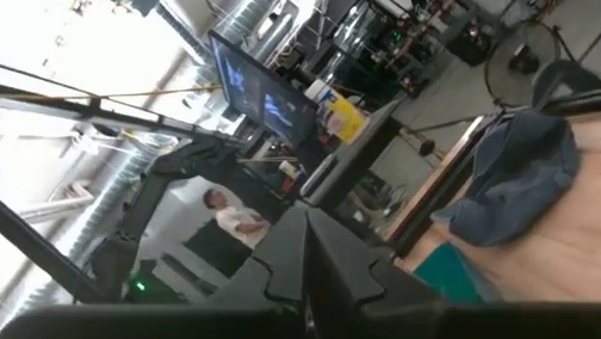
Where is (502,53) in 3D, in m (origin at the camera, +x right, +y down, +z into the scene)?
(1.321, -0.767, 2.621)

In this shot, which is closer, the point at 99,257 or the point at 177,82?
the point at 99,257

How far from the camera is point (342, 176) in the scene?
107.2 cm

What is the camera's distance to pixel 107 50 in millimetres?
3219

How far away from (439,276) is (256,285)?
1.500ft

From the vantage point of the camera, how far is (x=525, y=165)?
0.527 metres

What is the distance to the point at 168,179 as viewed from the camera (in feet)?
2.220

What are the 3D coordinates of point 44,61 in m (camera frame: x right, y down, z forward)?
(-1.923, -0.811, 2.722)

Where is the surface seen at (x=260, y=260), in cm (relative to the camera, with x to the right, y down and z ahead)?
(-0.8, 1.7, 7.2)

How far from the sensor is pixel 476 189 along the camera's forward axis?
57.6cm

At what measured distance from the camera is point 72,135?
12.041 feet

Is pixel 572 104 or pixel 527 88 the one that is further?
pixel 527 88

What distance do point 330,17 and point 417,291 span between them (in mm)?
5639

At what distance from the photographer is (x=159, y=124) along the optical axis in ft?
11.402

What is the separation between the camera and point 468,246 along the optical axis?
1.813 feet

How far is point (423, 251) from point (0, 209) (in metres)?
0.793

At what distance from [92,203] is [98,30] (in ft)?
8.046

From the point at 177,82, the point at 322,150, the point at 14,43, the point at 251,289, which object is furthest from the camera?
the point at 177,82

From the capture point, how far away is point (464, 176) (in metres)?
0.716

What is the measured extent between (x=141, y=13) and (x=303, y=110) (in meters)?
2.389

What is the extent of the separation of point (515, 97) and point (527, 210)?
8.428 feet

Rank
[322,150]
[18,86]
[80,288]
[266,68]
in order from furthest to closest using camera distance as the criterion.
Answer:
1. [18,86]
2. [322,150]
3. [266,68]
4. [80,288]

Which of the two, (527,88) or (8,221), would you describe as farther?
(527,88)
